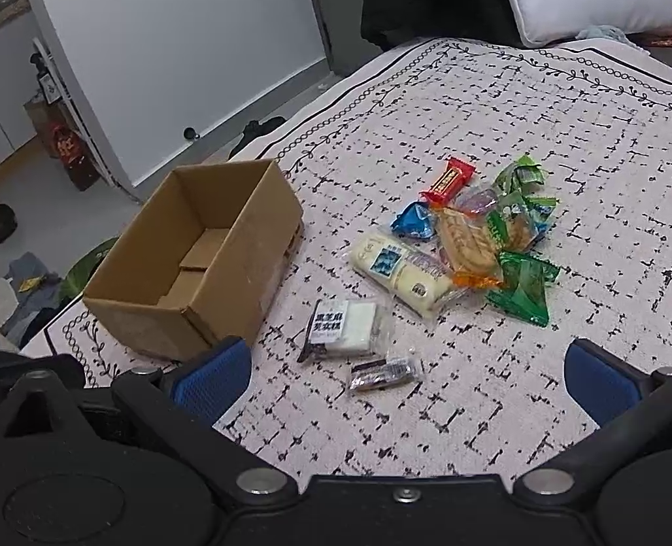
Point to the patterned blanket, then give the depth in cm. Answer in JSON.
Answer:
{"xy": [621, 184], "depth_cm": 43.6}

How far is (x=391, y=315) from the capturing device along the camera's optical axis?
0.43 m

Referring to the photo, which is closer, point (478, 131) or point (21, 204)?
point (478, 131)

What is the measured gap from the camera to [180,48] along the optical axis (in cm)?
140.2

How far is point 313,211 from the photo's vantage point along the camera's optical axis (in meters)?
0.56

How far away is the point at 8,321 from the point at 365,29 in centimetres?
135.7

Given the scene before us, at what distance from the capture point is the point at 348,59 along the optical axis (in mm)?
1734

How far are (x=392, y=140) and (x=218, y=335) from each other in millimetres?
347

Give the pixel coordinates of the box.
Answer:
(196, 260)

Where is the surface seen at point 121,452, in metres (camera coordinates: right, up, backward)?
(-0.032, -0.027, -0.064)

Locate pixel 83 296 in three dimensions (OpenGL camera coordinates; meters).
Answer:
(-0.249, -0.028, -0.435)

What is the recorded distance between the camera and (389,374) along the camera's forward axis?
1.223 feet

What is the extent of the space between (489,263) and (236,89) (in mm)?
1459

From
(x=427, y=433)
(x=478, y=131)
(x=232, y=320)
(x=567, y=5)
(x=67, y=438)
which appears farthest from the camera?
(x=567, y=5)

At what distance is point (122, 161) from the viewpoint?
1447mm

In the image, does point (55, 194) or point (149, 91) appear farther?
point (55, 194)

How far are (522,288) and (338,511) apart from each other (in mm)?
340

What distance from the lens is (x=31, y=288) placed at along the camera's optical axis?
1.39 metres

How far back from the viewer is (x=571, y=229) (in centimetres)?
42.2
